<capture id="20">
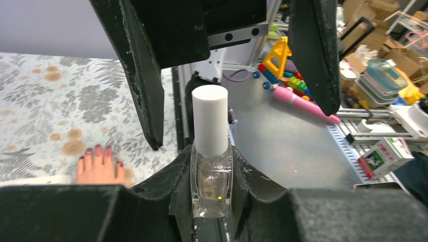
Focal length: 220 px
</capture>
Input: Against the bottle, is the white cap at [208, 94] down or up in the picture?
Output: Up.
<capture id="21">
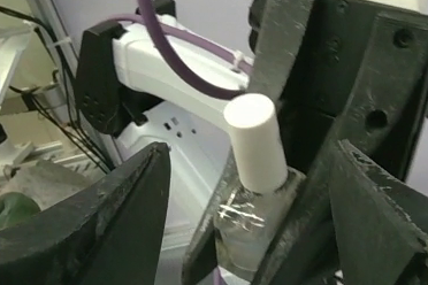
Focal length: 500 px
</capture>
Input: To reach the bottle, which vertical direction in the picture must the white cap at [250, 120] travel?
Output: Down.
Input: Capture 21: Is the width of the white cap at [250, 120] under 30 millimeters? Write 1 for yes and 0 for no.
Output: 1
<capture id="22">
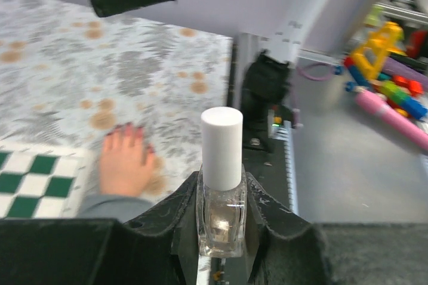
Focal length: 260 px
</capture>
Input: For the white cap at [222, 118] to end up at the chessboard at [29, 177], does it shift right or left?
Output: Left.
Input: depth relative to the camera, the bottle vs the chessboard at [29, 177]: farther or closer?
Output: Closer.
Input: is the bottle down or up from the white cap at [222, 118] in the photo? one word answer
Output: Down.
